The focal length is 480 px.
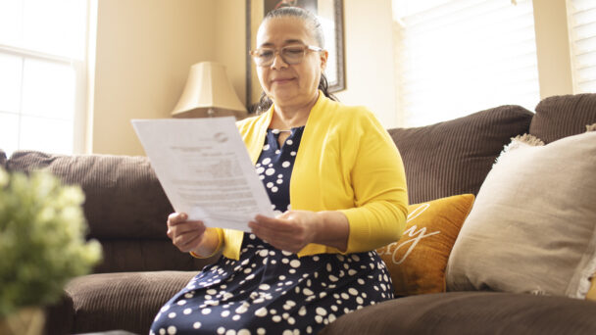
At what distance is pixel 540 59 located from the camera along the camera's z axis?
2.02 meters

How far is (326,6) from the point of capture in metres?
2.90

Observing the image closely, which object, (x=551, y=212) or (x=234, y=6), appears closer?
(x=551, y=212)

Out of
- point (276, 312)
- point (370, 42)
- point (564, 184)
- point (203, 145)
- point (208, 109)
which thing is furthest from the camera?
point (208, 109)

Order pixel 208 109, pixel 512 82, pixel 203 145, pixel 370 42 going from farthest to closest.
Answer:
pixel 208 109, pixel 370 42, pixel 512 82, pixel 203 145

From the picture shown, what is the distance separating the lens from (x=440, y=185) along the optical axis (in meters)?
1.44

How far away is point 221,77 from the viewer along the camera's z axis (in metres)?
3.21

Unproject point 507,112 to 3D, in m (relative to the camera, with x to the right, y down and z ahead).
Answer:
(0.62, -0.17, 1.44)

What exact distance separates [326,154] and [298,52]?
31cm

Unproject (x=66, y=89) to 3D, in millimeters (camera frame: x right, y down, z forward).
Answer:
(-1499, -504, 3123)

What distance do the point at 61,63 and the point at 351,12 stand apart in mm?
1881

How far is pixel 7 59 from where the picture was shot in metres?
2.93

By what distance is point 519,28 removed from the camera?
2.15 metres

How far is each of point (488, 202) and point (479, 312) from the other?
0.44m

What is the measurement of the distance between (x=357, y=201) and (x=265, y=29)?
1.72 feet

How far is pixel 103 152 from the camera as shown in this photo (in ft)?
10.1

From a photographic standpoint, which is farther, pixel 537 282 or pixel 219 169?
pixel 537 282

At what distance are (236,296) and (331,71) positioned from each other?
210 centimetres

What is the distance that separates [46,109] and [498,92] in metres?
2.64

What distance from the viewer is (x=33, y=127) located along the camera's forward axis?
2.99m

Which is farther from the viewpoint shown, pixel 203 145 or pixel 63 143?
pixel 63 143

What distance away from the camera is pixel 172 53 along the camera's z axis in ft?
11.4

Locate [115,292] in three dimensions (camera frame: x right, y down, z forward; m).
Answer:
(-0.53, 0.36, 1.41)
